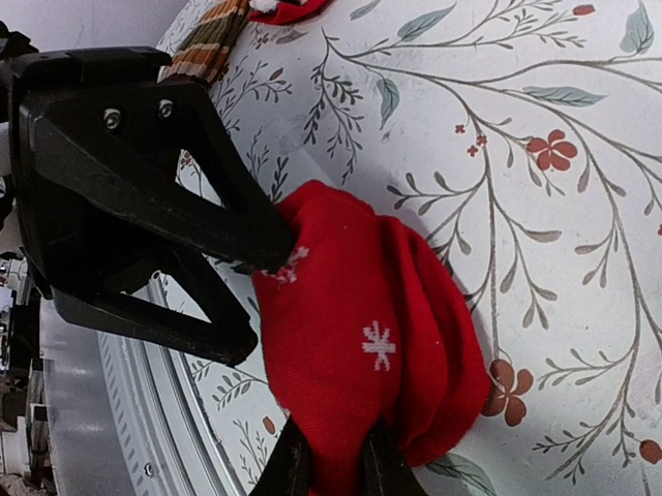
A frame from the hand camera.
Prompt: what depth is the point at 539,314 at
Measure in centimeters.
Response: Roughly 8.5 cm

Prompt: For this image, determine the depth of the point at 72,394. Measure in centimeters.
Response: Roughly 32.5 cm

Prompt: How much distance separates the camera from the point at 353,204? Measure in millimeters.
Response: Roughly 104 mm

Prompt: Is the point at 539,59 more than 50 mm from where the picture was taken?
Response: Yes

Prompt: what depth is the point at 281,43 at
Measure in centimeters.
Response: Roughly 20.4 cm

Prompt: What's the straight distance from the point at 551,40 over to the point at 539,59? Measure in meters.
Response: Roughly 0.011 m

